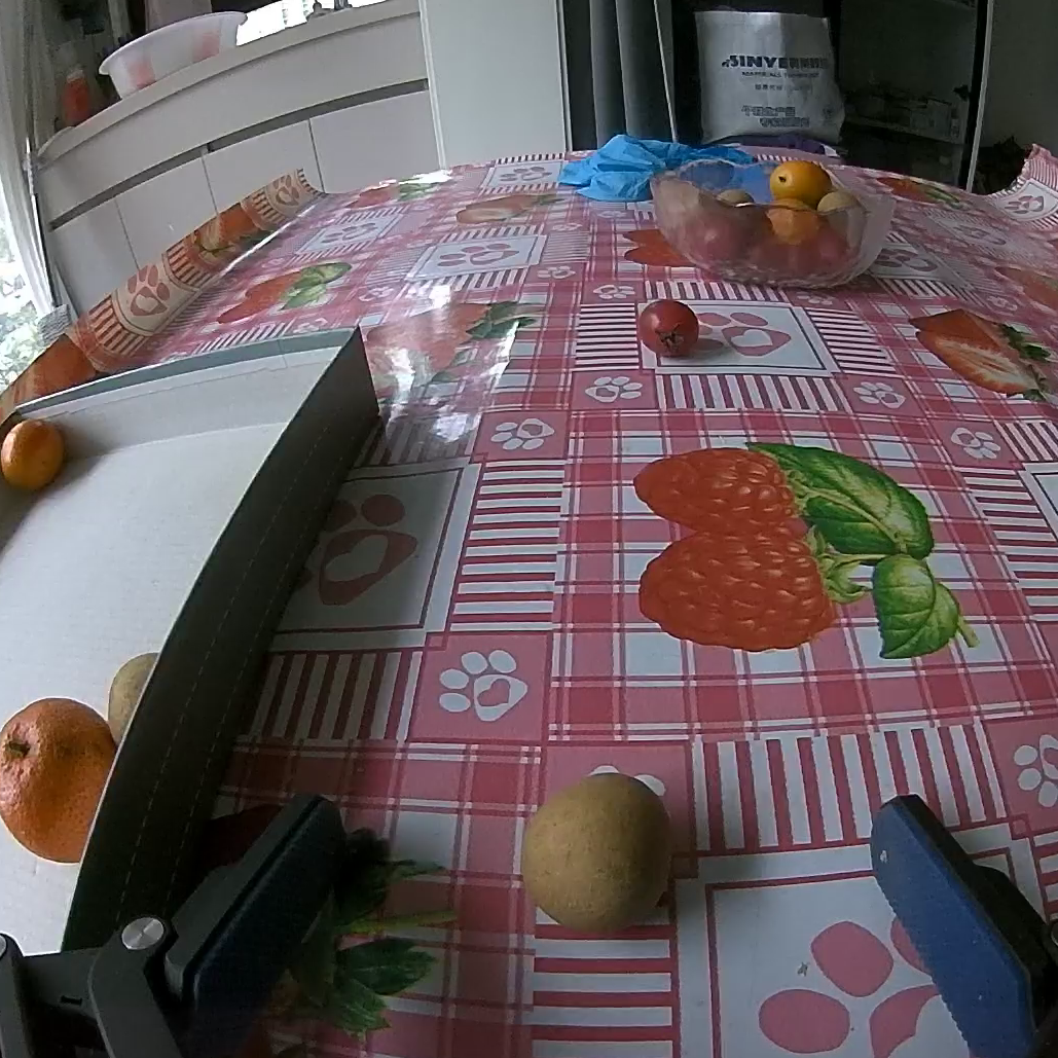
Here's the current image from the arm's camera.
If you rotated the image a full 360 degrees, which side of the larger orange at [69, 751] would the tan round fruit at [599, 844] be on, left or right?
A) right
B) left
A
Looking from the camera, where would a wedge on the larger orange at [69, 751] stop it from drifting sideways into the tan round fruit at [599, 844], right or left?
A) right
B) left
A
